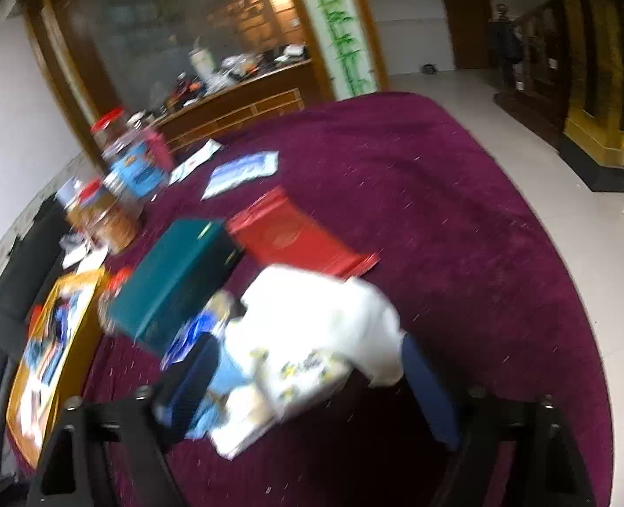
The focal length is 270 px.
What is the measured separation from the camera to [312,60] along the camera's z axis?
92.4 centimetres

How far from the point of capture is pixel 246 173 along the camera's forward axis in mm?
416

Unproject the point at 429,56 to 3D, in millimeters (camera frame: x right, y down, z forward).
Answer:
(1791, -3037, 3036)

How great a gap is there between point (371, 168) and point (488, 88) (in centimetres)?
361.8

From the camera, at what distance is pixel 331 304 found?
0.508 feet

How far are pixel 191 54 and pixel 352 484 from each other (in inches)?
63.57

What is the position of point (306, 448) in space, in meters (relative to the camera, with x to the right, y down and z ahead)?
(-0.004, 0.126, 0.142)

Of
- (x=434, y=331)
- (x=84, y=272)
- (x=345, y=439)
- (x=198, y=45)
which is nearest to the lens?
(x=345, y=439)

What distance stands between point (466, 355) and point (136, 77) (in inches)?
71.30

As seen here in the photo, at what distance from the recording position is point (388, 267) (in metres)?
0.225

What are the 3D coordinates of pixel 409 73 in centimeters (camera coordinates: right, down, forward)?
(149.9, -279.9, 331.4)

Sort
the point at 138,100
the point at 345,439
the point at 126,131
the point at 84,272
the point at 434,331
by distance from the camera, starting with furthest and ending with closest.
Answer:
the point at 138,100
the point at 126,131
the point at 84,272
the point at 434,331
the point at 345,439

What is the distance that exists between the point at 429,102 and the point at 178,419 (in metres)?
0.615

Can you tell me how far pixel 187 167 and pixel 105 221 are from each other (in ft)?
0.816

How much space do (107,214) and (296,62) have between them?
98.1 cm

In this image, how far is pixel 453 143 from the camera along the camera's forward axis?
331 millimetres

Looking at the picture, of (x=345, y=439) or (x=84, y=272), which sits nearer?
(x=345, y=439)

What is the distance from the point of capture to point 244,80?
991mm

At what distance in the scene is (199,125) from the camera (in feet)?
3.643

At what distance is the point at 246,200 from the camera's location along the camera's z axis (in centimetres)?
37.3

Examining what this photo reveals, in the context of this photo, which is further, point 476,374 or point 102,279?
point 102,279

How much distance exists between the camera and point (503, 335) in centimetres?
15.0

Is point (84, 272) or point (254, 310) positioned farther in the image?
point (84, 272)
